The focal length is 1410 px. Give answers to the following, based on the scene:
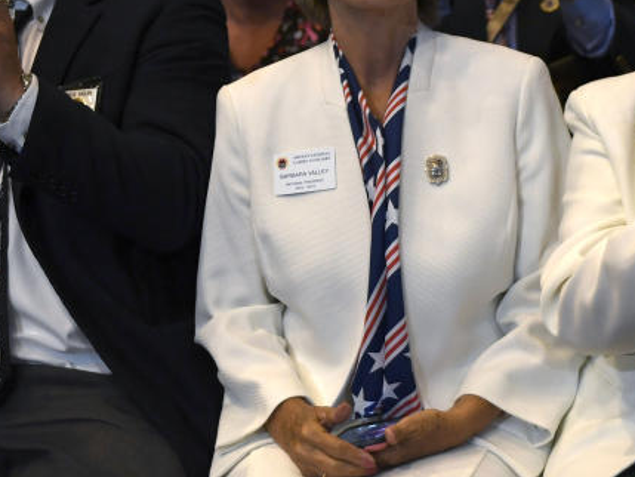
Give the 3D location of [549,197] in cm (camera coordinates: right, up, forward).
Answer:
(42, 7, 258)

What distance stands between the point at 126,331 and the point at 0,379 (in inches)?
10.4

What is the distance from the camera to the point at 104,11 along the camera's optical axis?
288 centimetres

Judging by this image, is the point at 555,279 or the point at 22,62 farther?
the point at 22,62

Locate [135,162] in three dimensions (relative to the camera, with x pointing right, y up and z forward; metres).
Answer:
(-0.34, 0.14, 2.61)

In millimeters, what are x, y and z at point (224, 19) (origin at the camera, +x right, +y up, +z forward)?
(-203, 476, 3051)

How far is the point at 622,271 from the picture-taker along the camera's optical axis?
7.06ft

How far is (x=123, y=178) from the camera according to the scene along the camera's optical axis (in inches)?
102

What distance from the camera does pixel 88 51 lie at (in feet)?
9.31

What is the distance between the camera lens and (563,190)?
2652 millimetres

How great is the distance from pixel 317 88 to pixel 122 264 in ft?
1.69

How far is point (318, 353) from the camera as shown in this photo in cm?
259

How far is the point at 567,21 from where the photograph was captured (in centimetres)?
323

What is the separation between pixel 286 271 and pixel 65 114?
1.61ft

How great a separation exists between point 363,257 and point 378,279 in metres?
0.05

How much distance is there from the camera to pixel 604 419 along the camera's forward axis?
2.38 m

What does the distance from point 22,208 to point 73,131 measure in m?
0.28

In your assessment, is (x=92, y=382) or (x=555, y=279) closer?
(x=555, y=279)

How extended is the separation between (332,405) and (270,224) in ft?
1.14

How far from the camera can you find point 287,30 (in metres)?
4.25
